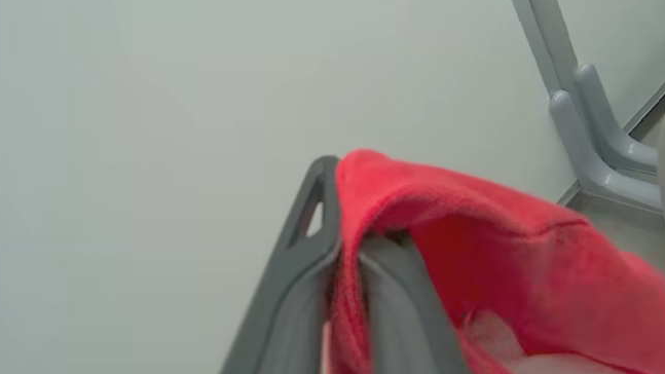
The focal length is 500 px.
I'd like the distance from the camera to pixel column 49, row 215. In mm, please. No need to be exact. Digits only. 484
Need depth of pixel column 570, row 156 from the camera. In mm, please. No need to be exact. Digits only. 801
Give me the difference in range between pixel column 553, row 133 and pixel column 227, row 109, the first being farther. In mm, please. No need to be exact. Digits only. 235
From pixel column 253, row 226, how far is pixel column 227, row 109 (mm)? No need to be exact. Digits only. 140
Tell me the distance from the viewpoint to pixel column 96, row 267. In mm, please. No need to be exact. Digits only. 516
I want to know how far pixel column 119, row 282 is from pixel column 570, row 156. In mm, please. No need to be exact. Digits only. 689
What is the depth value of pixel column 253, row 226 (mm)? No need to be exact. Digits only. 585
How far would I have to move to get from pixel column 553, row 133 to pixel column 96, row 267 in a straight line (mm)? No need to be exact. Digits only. 671
